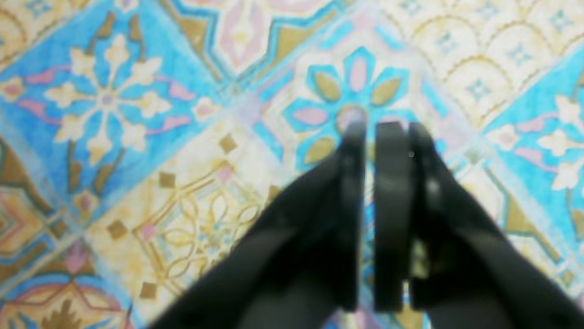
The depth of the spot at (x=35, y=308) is 9.3 in.
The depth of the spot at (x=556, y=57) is 8.0 in.
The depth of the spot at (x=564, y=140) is 7.8 in.
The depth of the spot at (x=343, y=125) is 8.6 in.
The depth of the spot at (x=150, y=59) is 9.6 in.
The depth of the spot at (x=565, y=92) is 7.9 in.
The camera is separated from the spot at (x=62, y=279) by 9.3 in.
